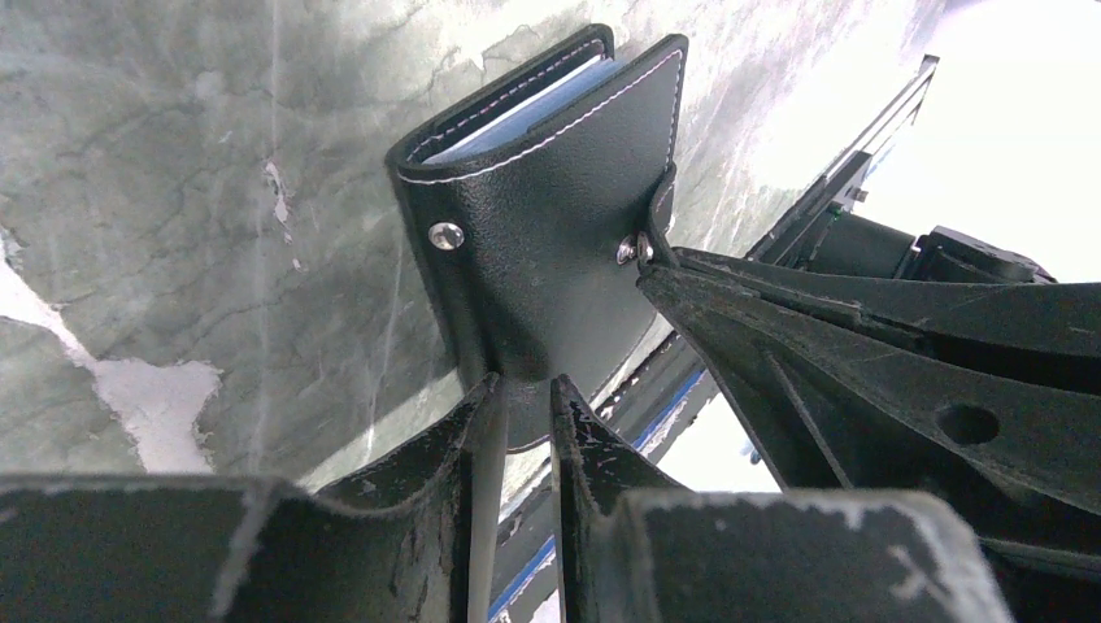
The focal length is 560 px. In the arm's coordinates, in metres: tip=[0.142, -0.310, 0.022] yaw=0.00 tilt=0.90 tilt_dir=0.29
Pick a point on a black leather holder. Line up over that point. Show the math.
Black leather holder: at (544, 312)
Where the gripper would land: (521, 377)
Offset right in the picture ≈ 0.007 m
Offset up in the picture ≈ 0.020 m
Picture right, in the arm's axes = (cos(yaw), sin(yaw)) = (cos(0.00), sin(0.00)) = (1.000, 0.000)
Picture up, in the arm's axes = (-sin(yaw), cos(yaw)) = (0.000, 1.000)
Move = offset right × picture right + offset up × picture up = 0.007 × (1.000, 0.000) + 0.020 × (0.000, 1.000) = (0.007, 0.020) m
Goal = tip + move = (0.142, -0.310) + (0.007, 0.020) = (0.149, -0.290) m
Length of the move = √(0.007² + 0.020²) = 0.021 m
Lined up before the move (within 0.02 m)? 0.021 ≥ 0.02, so no
